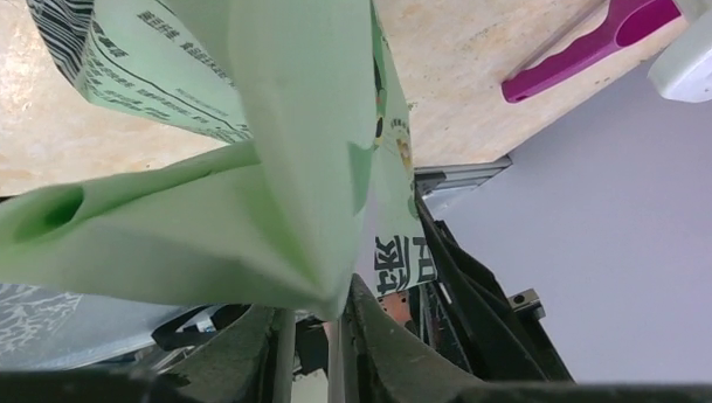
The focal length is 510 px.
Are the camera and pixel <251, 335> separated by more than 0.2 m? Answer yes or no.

no

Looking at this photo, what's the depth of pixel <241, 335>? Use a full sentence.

The z-distance from the camera to pixel <241, 335> is 0.09 m.

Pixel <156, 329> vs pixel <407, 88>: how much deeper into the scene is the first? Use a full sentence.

The camera's distance to pixel <156, 329> is greater than its distance to pixel <407, 88> by 0.35 m.

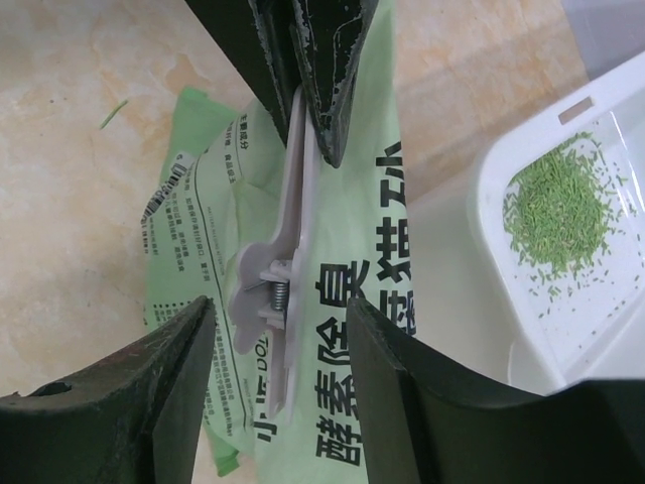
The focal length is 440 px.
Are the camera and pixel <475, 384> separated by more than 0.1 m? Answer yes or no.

no

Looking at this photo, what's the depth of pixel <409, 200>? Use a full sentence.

The z-distance from the camera to pixel <409, 200> is 0.39 m.

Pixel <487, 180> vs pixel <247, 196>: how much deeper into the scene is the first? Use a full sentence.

The camera's distance to pixel <487, 180> is greater than its distance to pixel <247, 196> by 0.03 m.

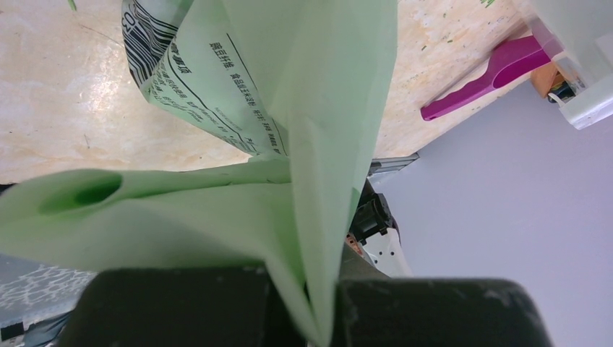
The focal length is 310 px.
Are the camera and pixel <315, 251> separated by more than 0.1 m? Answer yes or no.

no

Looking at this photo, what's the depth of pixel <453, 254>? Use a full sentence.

The z-distance from the camera to pixel <453, 254> is 0.86 m.

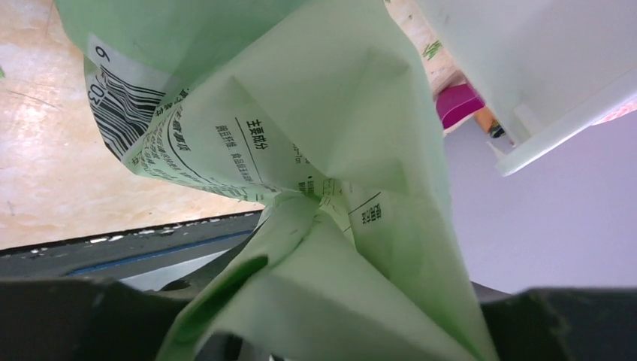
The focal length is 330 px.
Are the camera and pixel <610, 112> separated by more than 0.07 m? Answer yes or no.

yes

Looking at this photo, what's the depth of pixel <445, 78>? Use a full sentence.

The z-distance from the camera to pixel <445, 78> is 0.44 m.

